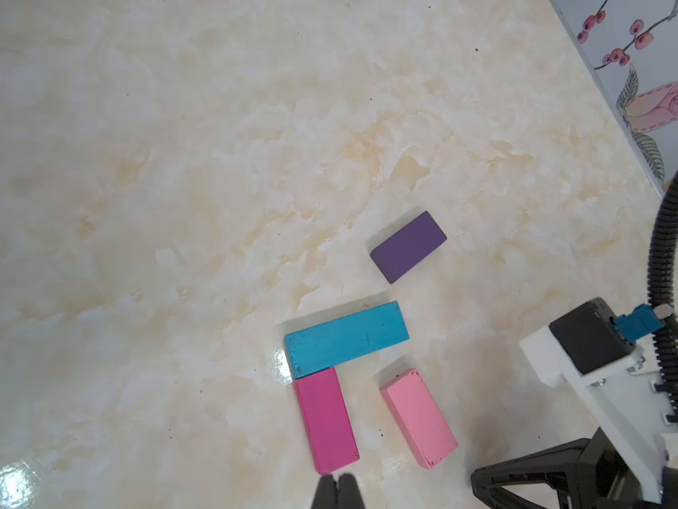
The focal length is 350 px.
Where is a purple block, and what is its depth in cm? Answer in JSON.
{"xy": [409, 245], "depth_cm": 27.9}
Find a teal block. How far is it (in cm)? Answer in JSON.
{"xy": [347, 337], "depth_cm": 24.9}
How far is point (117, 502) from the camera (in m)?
0.206
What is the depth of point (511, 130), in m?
0.358
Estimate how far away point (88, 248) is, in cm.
23.5
